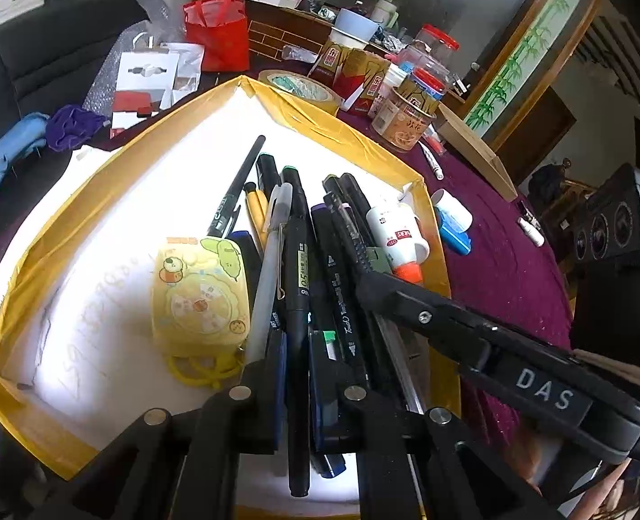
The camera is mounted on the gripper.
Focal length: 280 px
**Question:** In terms of depth, which comes first from the camera: the spot at pixel (200,208) or the spot at pixel (341,63)?
**Answer:** The spot at pixel (200,208).

**Question:** Note to self: check how much farther the spot at pixel (363,113) is from the camera than the spot at pixel (65,237).
**Answer:** by 33.8 centimetres

**Question:** I'd like the distance from the camera to the spot at pixel (260,205).
**Answer:** About 18.0 centimetres.

**Question:** Distance of the spot at pixel (297,492) from the lens?
**Answer:** Close to 8.5 centimetres.

**Question:** Measure how far the spot at pixel (363,113) and the spot at pixel (260,205) are from each other.
**Answer:** About 34.7 centimetres.

**Question:** What distance is the spot at pixel (110,89) from the camera at?
**Answer:** The depth is 60.5 centimetres.

**Question:** Estimate, in the real 3D scene, the distance from the spot at pixel (65,237) to the spot at pixel (297,492).
**Answer:** I get 15.5 centimetres.

